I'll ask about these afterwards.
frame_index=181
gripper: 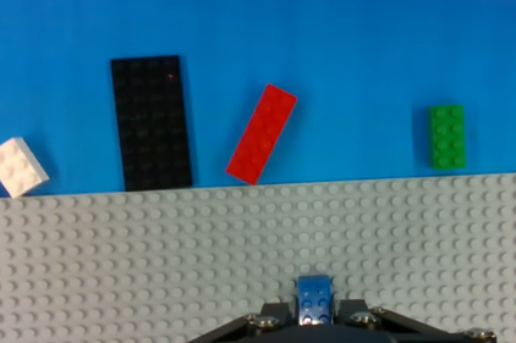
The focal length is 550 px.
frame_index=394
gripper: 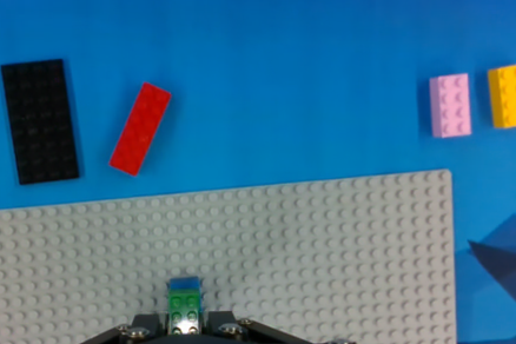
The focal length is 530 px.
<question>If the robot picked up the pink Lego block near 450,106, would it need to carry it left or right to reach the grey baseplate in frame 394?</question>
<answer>left</answer>
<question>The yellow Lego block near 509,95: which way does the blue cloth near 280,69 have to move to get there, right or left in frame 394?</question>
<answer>right</answer>
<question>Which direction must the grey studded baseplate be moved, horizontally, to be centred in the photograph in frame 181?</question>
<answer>right</answer>
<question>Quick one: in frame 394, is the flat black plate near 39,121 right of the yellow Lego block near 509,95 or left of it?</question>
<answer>left</answer>
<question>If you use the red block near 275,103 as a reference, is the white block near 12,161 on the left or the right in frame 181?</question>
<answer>left</answer>
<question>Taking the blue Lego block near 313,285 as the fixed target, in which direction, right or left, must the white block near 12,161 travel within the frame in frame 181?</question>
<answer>right</answer>
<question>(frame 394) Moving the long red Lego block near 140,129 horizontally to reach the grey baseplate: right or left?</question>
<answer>left</answer>
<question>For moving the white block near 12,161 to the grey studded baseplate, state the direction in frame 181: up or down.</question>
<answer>down</answer>
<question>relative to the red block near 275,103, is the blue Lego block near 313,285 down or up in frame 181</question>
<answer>down</answer>
